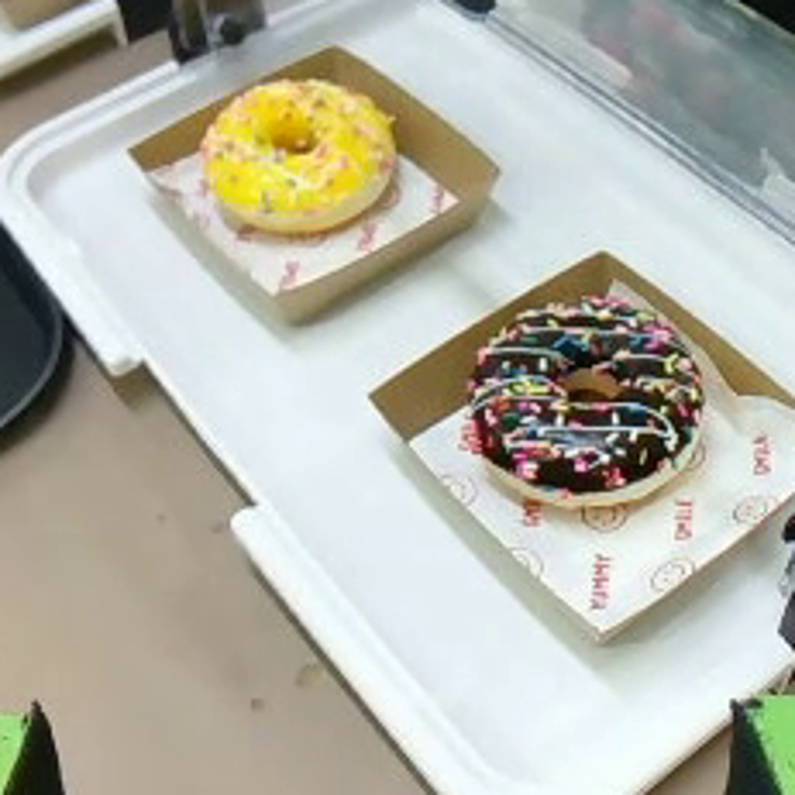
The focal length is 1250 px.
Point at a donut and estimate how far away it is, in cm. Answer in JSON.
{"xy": [590, 400], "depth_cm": 47.8}
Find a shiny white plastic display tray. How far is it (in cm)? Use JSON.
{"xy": [535, 727], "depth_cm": 42.3}
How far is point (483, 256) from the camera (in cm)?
56.6
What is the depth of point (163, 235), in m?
0.585
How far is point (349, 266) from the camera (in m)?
0.543
